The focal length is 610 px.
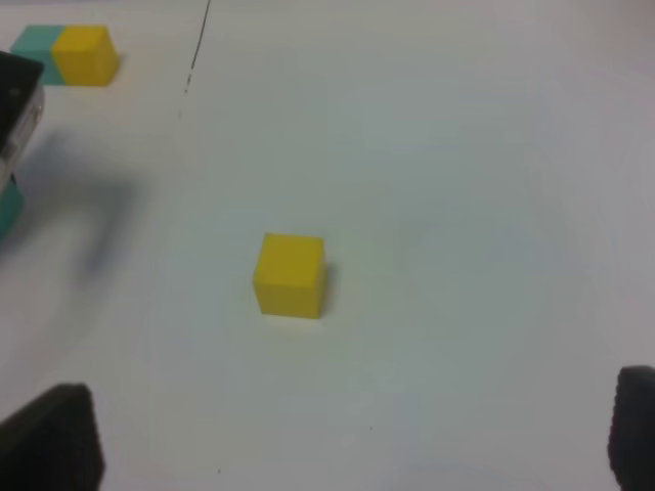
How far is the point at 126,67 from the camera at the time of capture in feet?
1.855

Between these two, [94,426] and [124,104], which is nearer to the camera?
[94,426]

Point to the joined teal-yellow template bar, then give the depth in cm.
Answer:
(70, 53), 51.0 cm

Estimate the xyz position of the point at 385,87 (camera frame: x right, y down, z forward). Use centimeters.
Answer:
(5.1, -13.7, 52.1)

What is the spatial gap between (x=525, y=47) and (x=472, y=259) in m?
0.240

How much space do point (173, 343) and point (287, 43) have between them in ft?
1.045

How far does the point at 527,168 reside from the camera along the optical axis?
1.481 ft

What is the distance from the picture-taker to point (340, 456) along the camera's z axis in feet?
1.082

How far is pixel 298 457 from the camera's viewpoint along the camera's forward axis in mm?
331

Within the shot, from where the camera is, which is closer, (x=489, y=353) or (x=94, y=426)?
(x=94, y=426)

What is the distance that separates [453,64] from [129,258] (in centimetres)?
31.4

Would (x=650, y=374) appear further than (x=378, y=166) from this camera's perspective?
No

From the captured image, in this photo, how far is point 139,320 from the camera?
0.392m

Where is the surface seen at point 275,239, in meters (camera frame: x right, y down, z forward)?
(-0.030, -0.006, 0.375)

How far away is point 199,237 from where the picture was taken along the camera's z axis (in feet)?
1.417

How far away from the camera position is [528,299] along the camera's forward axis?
38.2 centimetres

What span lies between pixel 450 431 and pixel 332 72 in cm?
33.2

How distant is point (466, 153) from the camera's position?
0.465m
